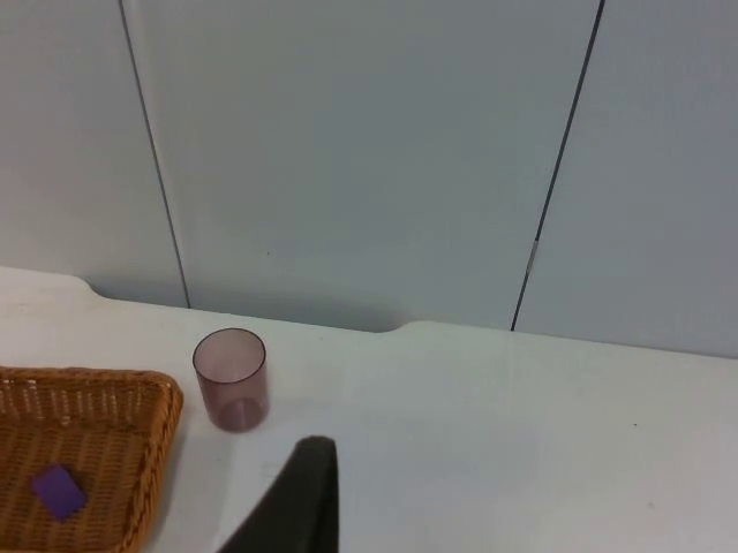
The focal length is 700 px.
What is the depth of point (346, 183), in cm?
71.6
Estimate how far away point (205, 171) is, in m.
0.73
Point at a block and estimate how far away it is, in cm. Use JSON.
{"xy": [58, 492], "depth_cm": 63.3}
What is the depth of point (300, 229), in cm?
77.2
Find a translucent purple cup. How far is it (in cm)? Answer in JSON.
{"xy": [231, 381], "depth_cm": 63.9}
